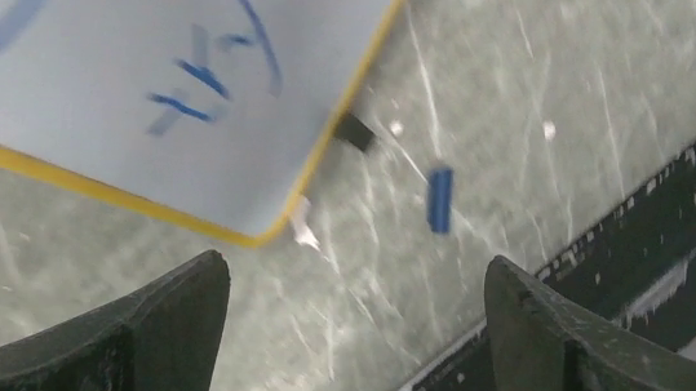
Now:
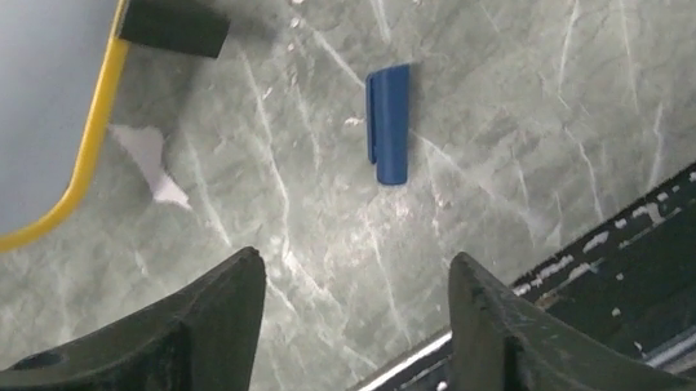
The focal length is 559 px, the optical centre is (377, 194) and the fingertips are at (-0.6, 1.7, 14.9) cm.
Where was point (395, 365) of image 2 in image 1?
[431, 362]
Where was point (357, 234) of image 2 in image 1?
[415, 267]
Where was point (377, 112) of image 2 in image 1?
[436, 192]
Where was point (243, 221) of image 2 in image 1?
[349, 258]
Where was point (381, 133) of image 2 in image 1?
[437, 204]
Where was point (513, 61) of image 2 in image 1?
[499, 171]
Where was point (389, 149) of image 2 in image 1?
[441, 213]
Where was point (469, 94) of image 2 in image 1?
[478, 187]
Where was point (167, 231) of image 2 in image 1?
[300, 264]
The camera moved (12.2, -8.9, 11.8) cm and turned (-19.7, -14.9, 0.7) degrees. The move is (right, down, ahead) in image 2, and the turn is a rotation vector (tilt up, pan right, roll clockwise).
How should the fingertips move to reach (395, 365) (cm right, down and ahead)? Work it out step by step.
Same point in image 1: (431, 362)
Lens distortion: small
With the camera's turn undone = (431, 362) rotated by (19.7, 14.9, -0.7) degrees = (582, 166)
Parallax in y = 166 − 365 = -199 px
Pixels from centre = 166 − 194 = -28 px
Depth = (focal length × move down − pixels from centre × move ahead) / parallax = (559 × (-8.9) − (-28) × 11.8) / (-199) = (-4975.1 − (-330.4)) / (-199) = -4644.7 / (-199) = 23.3 cm
Right of the camera = (x − centre x) × depth / focal length = (395 − 377) × 23.3 / 559 = 0.8 cm
Down from the camera = (y − centre y) × depth / focal length = (365 − 194) × 23.3 / 559 = 7.1 cm
From the fingertips = (right, down, depth) − fingertips = (0.8, 7.1, 23.3) − (-0.6, 1.7, 14.9) = (1.4, 5.4, 8.4) cm
Would the fingertips close on that exact spot? no
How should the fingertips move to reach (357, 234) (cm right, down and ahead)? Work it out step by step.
Same point in image 1: (415, 267)
Lens distortion: small
With the camera's turn undone = (415, 267) rotated by (19.7, 14.9, -0.7) degrees = (570, 69)
Parallax in x = 570 − 357 = 213 px
Pixels from centre = 570 − 377 = 193 px
Depth = (focal length × move right − pixels from centre × move ahead) / parallax = (559 × 12.2 − 193 × 11.8) / 213 = (6819.8 − 2277.4) / 213 = 4542.4 / 213 = 21.3 cm
Right of the camera = (x − centre x) × depth / focal length = (357 − 377) × 21.3 / 559 = -0.8 cm
Down from the camera = (y − centre y) × depth / focal length = (234 − 194) × 21.3 / 559 = 1.5 cm
From the fingertips = (right, down, depth) − fingertips = (-0.8, 1.5, 21.3) − (-0.6, 1.7, 14.9) = (-0.2, -0.2, 6.4) cm
Would the fingertips close on that exact spot? no
